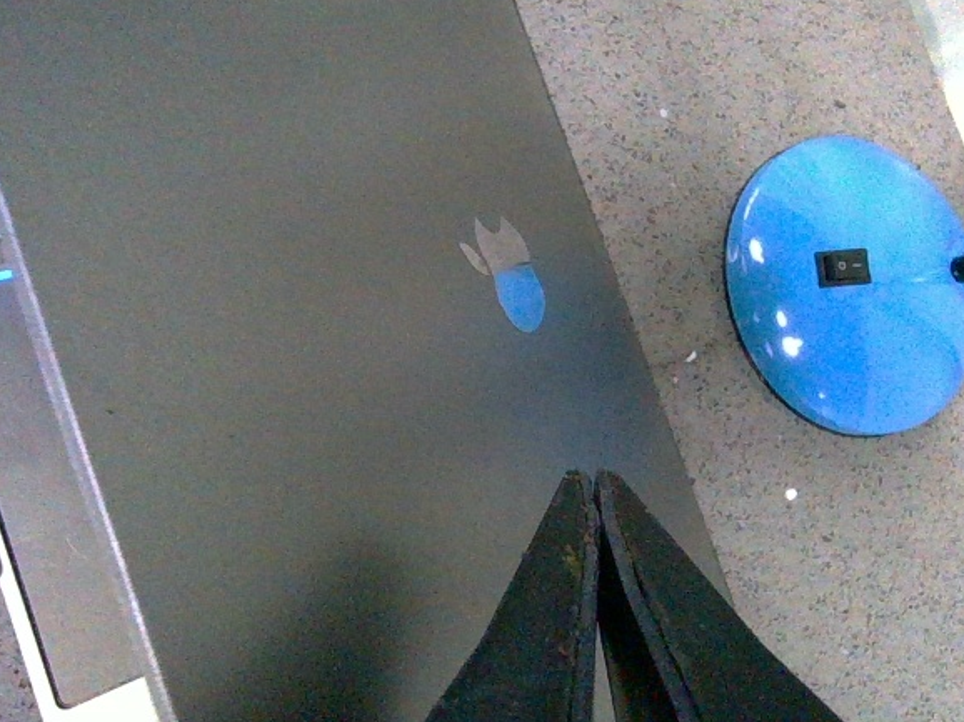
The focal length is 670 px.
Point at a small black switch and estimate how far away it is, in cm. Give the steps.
Pixel: (844, 267)
Edge pixels: (818, 269), (868, 265)
Apparent size = √((868 − 818)² + (269 − 265)²) = 50 px
Actual size ≈ 2.1 cm
Depth = focal length × actual size / apparent size = 670 × 2.1 / 50 = 28.1 cm
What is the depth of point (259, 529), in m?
0.093
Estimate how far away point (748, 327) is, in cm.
28.5
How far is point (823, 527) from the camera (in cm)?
28.7
